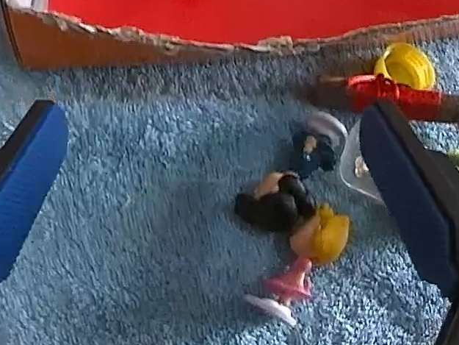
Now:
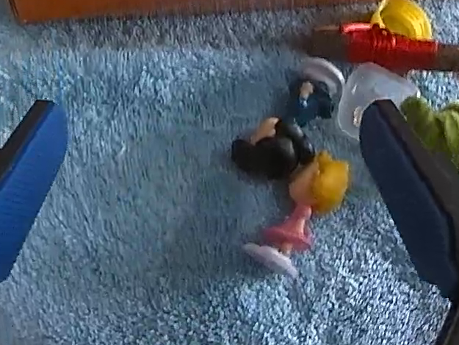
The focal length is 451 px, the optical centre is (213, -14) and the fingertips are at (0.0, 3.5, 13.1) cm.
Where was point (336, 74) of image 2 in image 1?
[340, 128]
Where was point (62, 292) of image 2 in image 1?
[69, 338]
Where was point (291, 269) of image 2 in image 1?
[290, 318]
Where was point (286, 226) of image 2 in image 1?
[287, 279]
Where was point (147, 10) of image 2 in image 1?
[152, 62]
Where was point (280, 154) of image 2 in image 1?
[283, 209]
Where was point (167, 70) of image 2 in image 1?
[171, 123]
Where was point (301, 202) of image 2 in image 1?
[302, 254]
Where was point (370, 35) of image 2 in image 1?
[374, 87]
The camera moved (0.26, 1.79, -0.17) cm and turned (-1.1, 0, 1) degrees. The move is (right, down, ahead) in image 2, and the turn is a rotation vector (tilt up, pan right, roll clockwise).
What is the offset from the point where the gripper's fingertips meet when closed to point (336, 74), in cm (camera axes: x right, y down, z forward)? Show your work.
Same point in image 1: (340, 128)
Lens distortion: too large to triangulate
Estimated depth ≈ 17.3 cm
Right of the camera ≈ 4.9 cm
Down from the camera ≈ 3.5 cm
Offset = (right, down, depth) - fingertips = (4.9, 3.5, 17.3) - (0.0, 3.5, 13.1) = (4.9, 0.0, 4.2) cm
Between the fingers? no
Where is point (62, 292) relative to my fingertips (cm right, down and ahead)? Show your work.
Same point in image 1: (69, 338)
Lens distortion: too large to triangulate
Estimated depth ≈ 11.7 cm
Right of the camera ≈ -4.9 cm
Down from the camera ≈ 10.0 cm
Offset = (right, down, depth) - fingertips = (-4.9, 10.0, 11.7) - (0.0, 3.5, 13.1) = (-4.9, 6.5, -1.4) cm
Between the fingers? no
